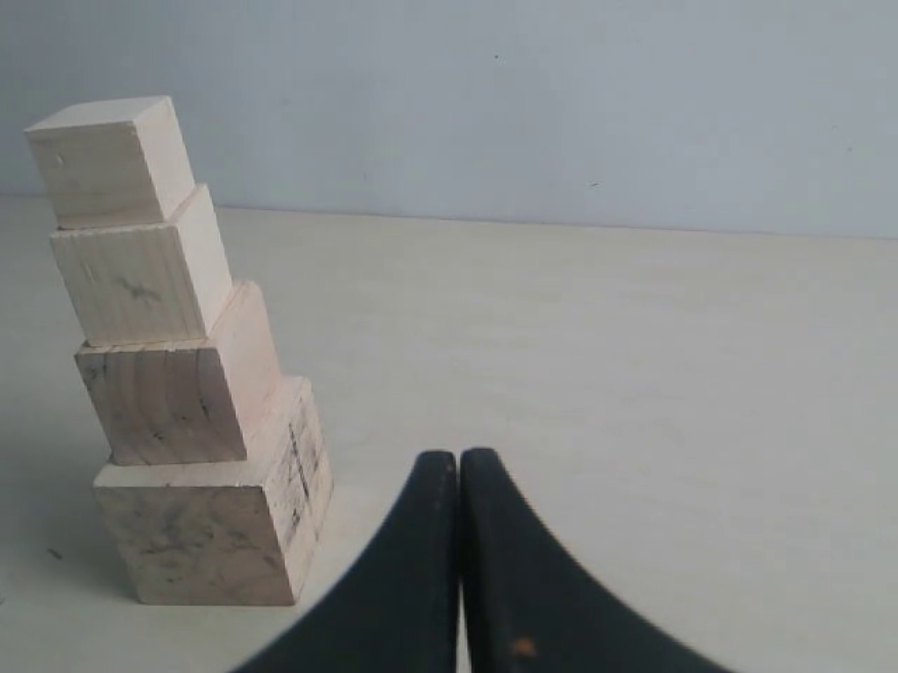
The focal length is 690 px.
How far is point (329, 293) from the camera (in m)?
0.613
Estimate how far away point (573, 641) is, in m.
0.065
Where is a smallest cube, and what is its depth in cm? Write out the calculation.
Position in the image: (114, 164)
Opposite edges: (94, 102), (130, 223)
Size in pixels = √((130 − 94)² + (223 − 102)²) = 126 px
Real size ≈ 5.0 cm
Distance from the camera = focal length × real size / size in pixels = 690 × 5.0 / 126 = 27.4 cm
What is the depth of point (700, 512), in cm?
36.2
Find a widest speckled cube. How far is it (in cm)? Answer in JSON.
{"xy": [211, 533], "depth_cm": 31.4}
